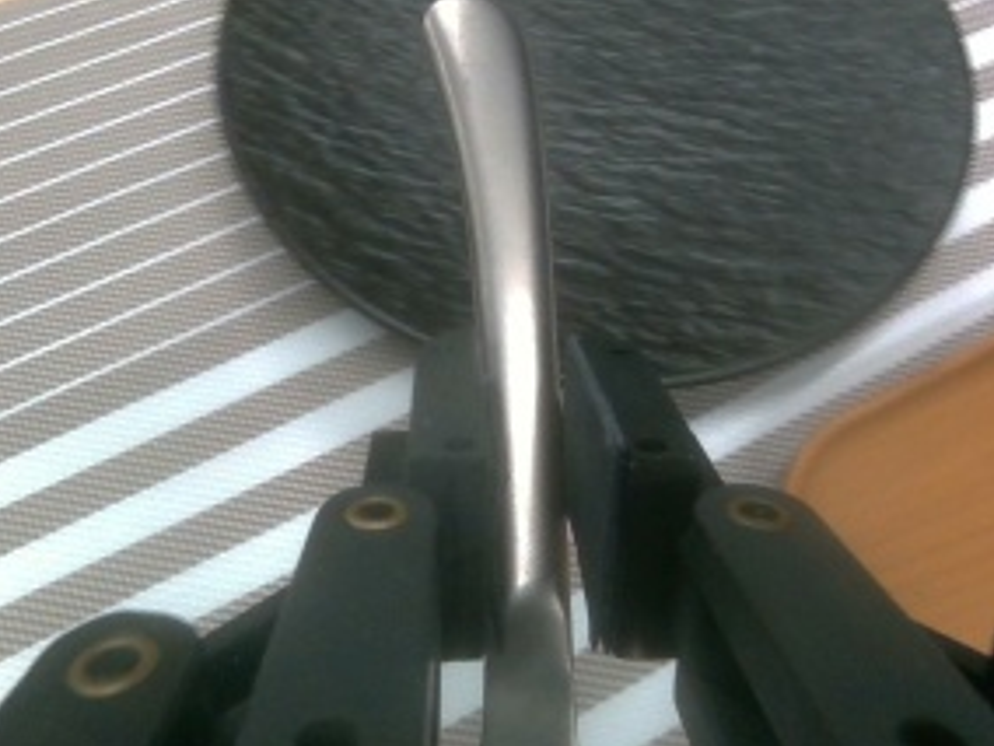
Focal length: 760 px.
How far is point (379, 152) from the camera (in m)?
0.207
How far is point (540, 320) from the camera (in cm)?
9.4
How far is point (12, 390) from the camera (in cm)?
19.3
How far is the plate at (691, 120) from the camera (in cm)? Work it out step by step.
Physical size ≈ 19.1 cm
Opposite edges: (236, 155), (971, 155)
Apparent size = 971 - 236 = 735 px
Depth = focal length × physical size / apparent size = 760 × 19.1 / 735 = 19.7 cm
